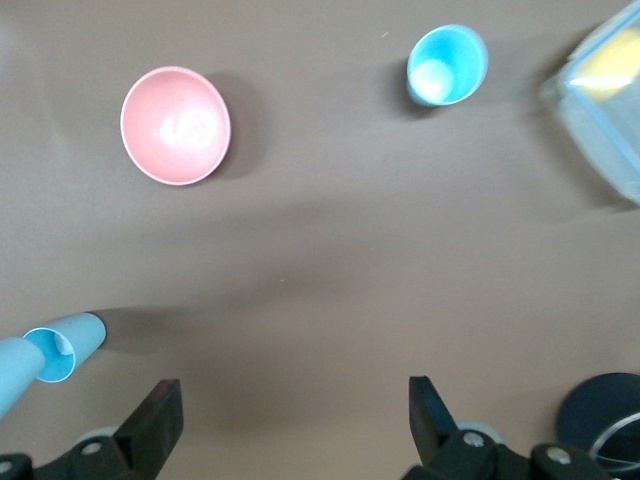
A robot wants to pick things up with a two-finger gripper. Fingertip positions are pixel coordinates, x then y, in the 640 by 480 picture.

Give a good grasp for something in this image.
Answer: [[413, 41], [470, 100]]

